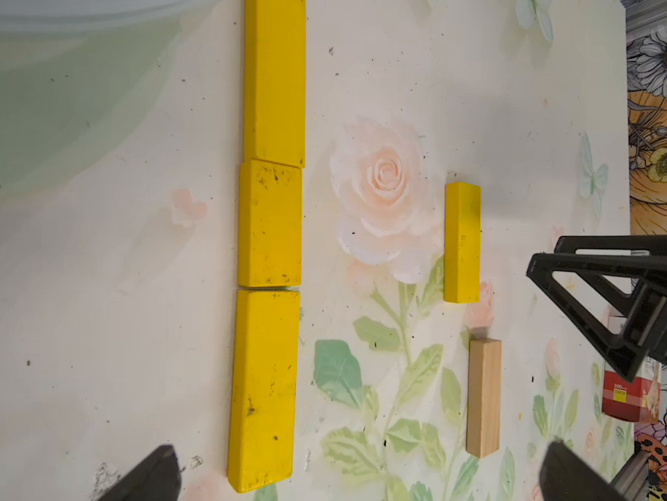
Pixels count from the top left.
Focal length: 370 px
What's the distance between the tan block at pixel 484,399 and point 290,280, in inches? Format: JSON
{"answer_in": 8.0}

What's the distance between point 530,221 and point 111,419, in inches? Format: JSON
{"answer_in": 14.5}

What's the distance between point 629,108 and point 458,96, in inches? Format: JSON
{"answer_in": 22.4}

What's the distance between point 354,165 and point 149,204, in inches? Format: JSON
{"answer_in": 4.6}

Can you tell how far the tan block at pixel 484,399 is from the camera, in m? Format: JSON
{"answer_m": 0.292}

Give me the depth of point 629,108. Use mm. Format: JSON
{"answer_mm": 639}

